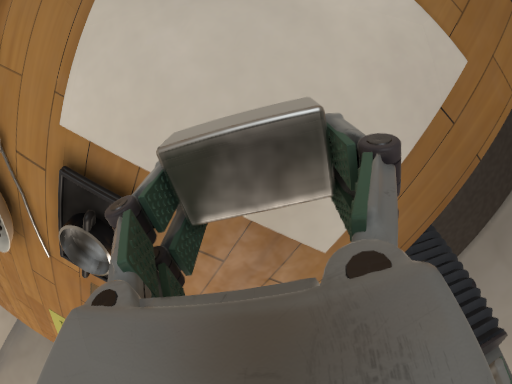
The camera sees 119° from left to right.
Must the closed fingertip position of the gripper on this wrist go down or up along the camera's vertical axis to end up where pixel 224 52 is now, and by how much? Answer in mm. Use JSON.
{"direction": "up", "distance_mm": 135}

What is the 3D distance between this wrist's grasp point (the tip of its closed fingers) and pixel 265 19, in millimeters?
179

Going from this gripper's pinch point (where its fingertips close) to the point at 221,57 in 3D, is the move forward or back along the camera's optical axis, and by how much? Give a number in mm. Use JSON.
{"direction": "forward", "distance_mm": 90}

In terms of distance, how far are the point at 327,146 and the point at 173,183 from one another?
0.07m

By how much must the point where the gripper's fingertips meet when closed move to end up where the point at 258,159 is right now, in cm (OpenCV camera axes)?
(0.1, -1.1, -2.3)

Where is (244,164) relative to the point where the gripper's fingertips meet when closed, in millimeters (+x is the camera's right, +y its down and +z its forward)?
(-5, -9, -21)

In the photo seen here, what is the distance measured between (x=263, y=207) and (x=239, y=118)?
0.144ft

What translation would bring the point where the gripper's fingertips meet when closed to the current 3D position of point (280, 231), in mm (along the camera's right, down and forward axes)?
(33, 56, 196)

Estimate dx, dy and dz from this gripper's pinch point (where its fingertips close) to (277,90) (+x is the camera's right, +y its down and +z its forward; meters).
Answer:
(0.022, -0.100, 0.107)

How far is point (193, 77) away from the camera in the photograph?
22.9 cm

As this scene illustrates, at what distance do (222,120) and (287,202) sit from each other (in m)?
0.05

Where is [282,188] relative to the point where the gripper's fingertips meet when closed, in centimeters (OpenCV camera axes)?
(1.2, 0.2, -1.5)

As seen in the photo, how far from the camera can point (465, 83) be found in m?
0.21

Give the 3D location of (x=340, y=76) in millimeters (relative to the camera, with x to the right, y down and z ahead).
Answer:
(88, -120, 226)

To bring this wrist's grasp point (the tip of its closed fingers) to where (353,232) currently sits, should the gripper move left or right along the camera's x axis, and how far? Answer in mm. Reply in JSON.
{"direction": "right", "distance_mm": 22}

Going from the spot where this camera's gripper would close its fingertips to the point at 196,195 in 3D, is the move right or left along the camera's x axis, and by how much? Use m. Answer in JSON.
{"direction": "left", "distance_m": 0.029}

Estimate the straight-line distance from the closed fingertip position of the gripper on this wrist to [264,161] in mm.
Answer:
24

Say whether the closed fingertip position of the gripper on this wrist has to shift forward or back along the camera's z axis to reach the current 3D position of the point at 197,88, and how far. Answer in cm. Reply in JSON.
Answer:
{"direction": "forward", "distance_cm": 10.6}

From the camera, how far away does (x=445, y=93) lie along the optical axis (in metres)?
0.22

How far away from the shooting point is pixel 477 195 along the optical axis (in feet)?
3.76
